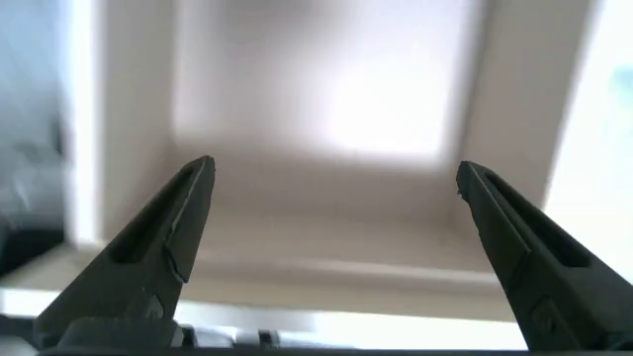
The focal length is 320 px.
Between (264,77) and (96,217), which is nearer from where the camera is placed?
(96,217)

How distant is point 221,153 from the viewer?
0.355 meters

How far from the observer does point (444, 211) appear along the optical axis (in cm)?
38.2

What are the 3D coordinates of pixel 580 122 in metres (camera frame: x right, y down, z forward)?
(0.186, -0.039, 0.227)

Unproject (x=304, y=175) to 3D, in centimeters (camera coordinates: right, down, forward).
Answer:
(-1.2, -0.3, 36.7)

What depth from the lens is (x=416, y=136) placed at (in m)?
0.369

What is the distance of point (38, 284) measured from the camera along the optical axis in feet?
0.658

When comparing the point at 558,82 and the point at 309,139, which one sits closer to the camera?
the point at 558,82

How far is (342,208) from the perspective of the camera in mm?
379

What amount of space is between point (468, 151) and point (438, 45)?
119mm

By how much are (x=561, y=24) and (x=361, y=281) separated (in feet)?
0.790

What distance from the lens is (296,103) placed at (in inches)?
13.75

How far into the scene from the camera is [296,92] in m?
0.347

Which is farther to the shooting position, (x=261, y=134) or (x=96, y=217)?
(x=261, y=134)

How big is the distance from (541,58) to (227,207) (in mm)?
326

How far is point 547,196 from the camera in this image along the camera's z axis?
9.40 inches

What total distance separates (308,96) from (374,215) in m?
0.156

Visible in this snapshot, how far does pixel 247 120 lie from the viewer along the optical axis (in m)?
0.349

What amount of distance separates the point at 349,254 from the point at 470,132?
0.190m

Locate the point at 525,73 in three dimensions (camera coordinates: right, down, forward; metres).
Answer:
(0.176, -0.088, 0.270)

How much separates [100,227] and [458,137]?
13.83 inches
